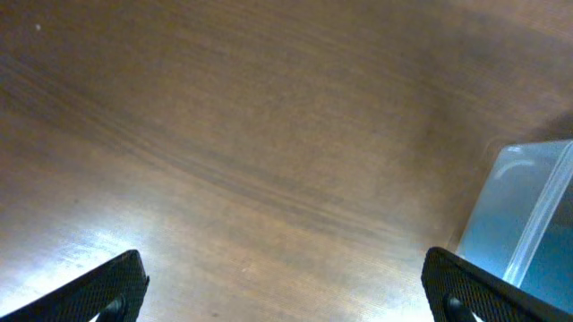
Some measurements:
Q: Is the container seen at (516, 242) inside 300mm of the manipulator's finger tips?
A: yes
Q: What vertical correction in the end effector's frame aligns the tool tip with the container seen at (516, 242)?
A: 71mm down
